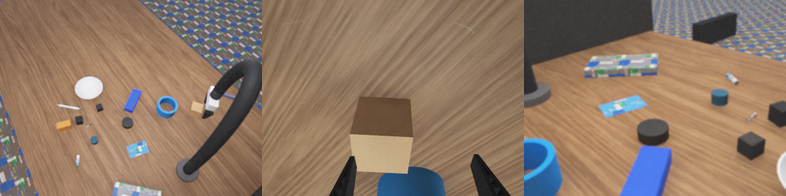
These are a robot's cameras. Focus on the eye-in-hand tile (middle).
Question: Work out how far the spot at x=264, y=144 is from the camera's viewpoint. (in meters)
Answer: 0.247 m.

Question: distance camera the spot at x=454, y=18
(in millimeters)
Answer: 154 mm.

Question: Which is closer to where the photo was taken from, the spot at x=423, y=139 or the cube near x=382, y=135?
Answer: The cube near x=382, y=135.

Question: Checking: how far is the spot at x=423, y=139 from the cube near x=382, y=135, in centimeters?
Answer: 8.8 cm.

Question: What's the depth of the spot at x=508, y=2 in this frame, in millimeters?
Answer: 146 mm.

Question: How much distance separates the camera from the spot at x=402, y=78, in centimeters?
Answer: 18.7 cm.

